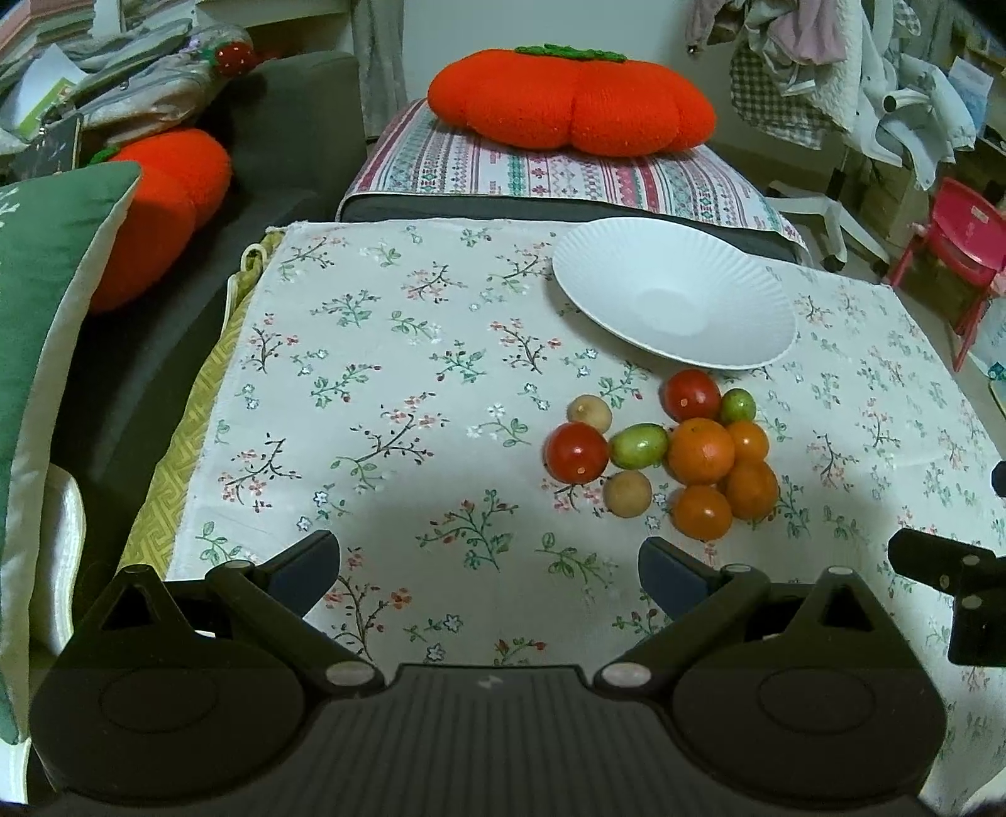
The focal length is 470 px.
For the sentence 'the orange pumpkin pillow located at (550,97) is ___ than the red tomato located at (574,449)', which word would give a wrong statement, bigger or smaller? Smaller
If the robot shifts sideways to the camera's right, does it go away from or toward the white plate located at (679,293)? Toward
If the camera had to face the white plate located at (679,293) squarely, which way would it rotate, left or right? Right
